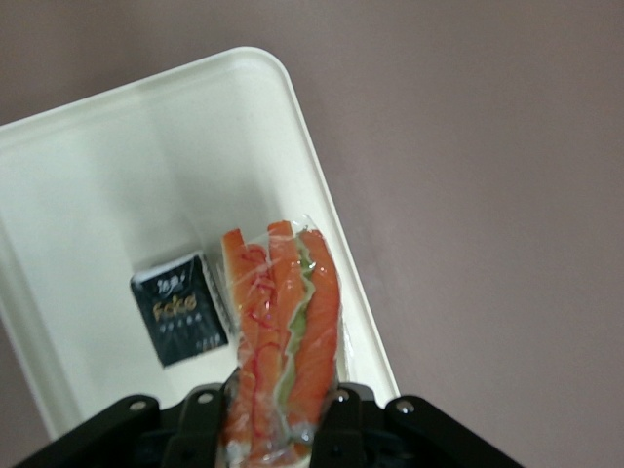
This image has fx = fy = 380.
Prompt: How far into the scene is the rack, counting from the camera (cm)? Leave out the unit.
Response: no rack visible

Prompt: Find the small black packet and give the pixel.
Response: [178, 308]

Prompt: Quick sanity check: the sandwich more than 9 cm out from the camera? Answer yes or no.
Response: yes

Prompt: Depth of the tray near [88, 185] from the viewer (cm)? Leave out the unit.
Response: 29.4

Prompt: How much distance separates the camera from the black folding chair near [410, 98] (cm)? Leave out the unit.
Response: not in frame

